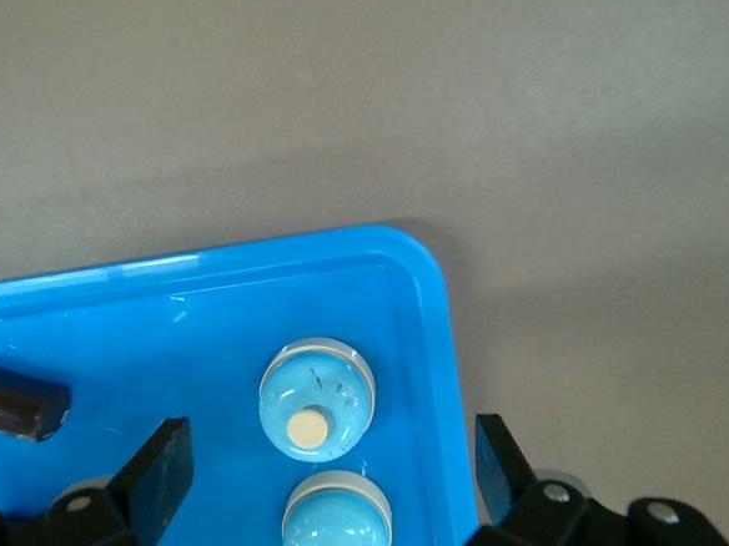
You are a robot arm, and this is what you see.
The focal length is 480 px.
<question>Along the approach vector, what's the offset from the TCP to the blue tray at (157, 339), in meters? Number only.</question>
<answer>0.116</answer>
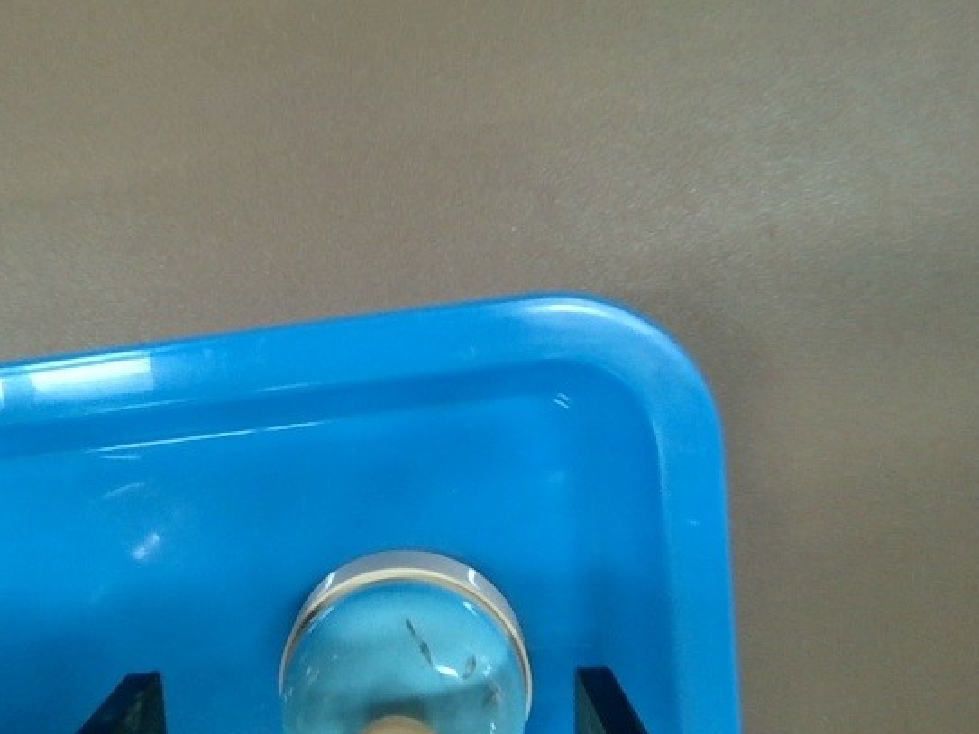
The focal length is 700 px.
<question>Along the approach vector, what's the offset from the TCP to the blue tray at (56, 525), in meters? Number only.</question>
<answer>0.027</answer>
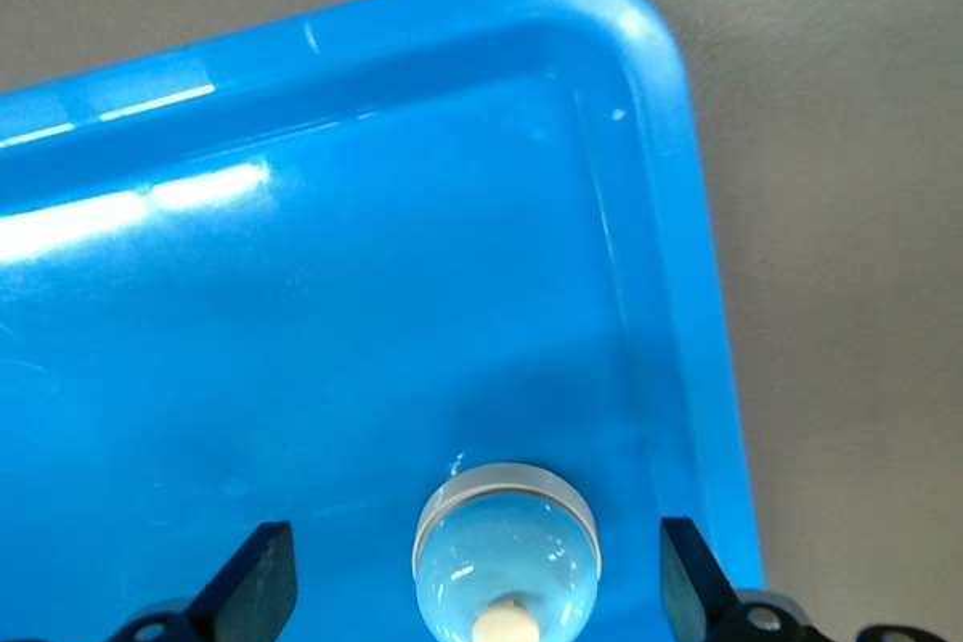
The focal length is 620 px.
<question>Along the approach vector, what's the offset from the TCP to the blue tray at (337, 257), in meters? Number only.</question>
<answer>0.038</answer>
